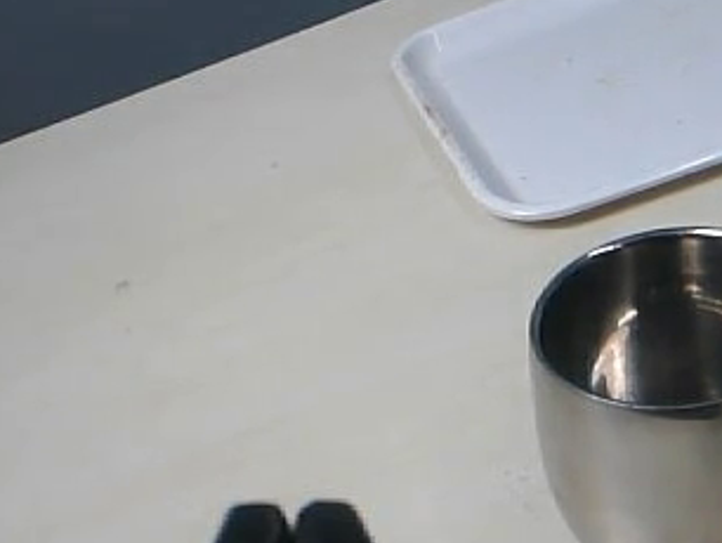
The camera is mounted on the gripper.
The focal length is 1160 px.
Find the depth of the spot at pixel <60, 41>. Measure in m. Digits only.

0.780

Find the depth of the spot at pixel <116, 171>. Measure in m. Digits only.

0.571

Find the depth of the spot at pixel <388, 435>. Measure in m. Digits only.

0.375

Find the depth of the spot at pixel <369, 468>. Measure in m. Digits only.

0.366

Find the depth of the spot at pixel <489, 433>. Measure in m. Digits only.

0.365

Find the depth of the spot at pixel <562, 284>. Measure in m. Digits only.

0.306

